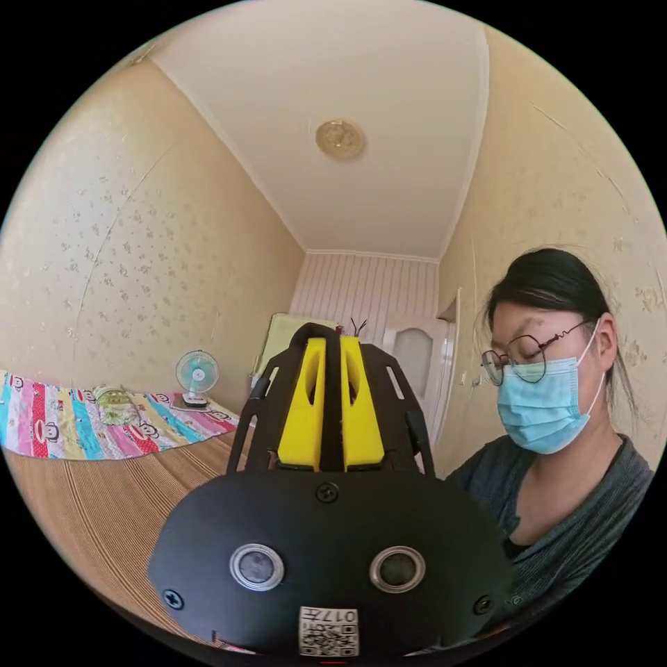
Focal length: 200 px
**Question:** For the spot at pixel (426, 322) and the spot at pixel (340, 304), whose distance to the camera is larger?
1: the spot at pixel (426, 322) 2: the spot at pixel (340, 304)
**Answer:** 2

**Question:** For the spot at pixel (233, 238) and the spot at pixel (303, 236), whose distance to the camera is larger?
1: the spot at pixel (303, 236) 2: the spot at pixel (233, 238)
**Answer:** 1

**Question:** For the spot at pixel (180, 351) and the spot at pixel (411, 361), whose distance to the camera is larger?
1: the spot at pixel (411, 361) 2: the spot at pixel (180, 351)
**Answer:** 1

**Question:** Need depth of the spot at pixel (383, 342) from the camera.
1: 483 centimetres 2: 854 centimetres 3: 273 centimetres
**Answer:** 3

